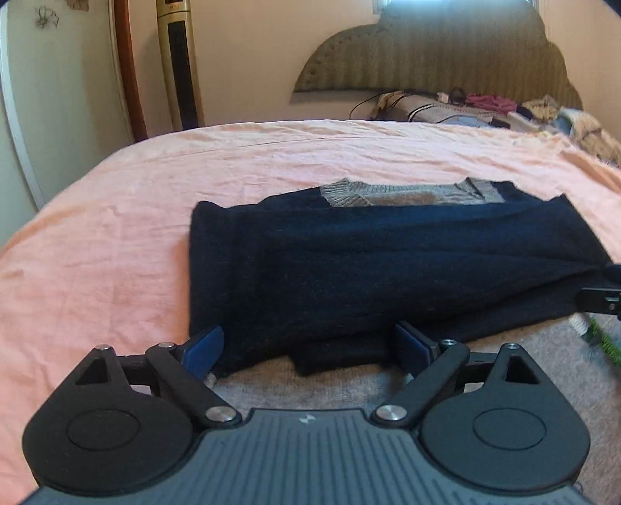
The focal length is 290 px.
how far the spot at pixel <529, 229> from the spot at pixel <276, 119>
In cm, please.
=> 120.0
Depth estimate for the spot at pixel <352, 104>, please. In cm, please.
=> 117.1
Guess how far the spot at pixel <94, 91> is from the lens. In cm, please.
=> 74.1
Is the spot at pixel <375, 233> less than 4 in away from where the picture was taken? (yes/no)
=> No.
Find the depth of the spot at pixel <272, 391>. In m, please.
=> 0.124
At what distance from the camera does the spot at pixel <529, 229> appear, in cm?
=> 19.9
